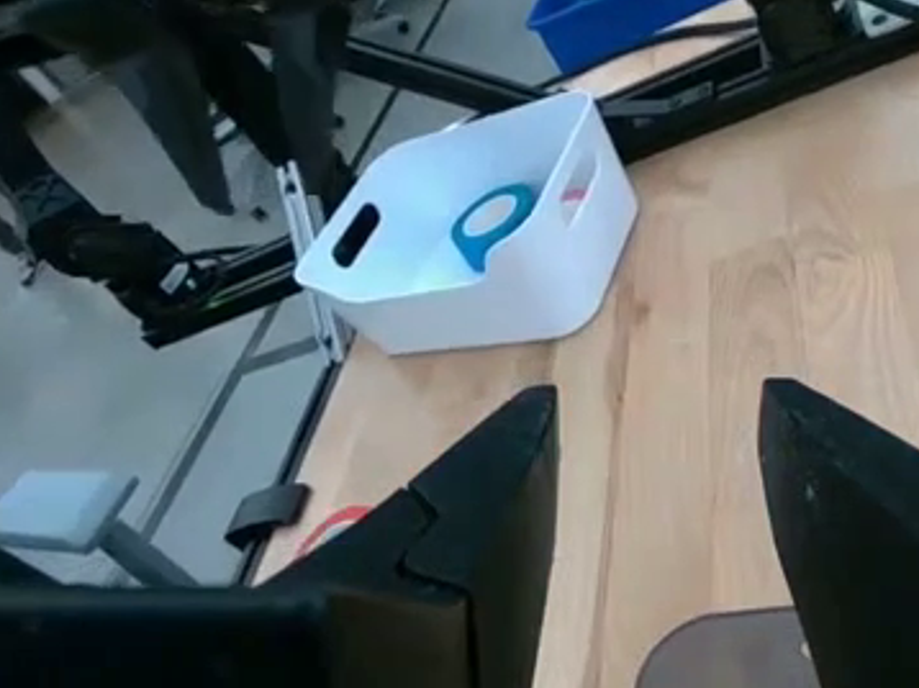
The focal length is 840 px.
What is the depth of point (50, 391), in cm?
321.5
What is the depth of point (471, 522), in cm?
6.8
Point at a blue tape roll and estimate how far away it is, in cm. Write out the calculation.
Location: (501, 204)
Edge pixels: (463, 253), (518, 186)
Apparent size = sqrt((518 - 463)**2 + (253 - 186)**2) = 87 px
True size ~ 5.9 cm
Distance from the camera = focal length * true size / apparent size = 840 * 5.9 / 87 = 57.0 cm
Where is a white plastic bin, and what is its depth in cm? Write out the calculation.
Location: (386, 270)
Edge pixels: (313, 290), (632, 193)
Apparent size = sqrt((632 - 313)**2 + (290 - 193)**2) = 333 px
True size ~ 21.2 cm
Distance from the camera = focal length * true size / apparent size = 840 * 21.2 / 333 = 53.5 cm
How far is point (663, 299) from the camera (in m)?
0.461
